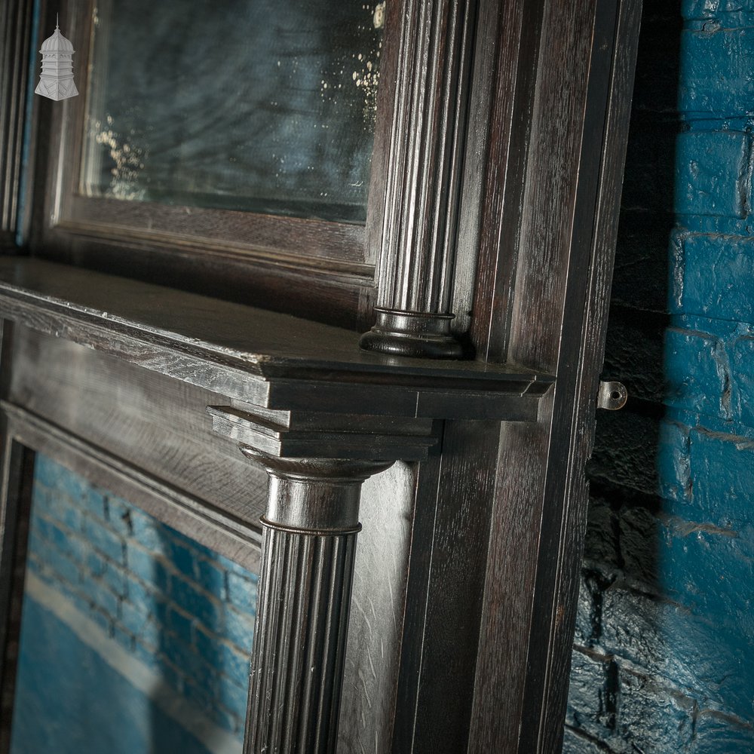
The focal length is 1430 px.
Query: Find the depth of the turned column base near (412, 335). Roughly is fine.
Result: It's 1.5 meters away.
